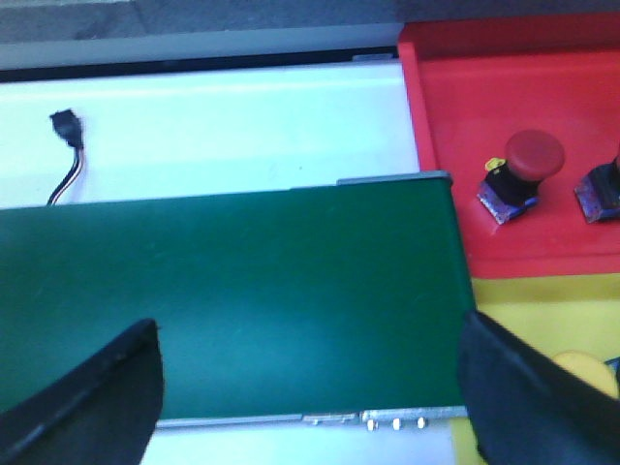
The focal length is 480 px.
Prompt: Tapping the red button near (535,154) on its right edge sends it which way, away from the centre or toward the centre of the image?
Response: Toward the centre

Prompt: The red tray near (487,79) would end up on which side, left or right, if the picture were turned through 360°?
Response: Right

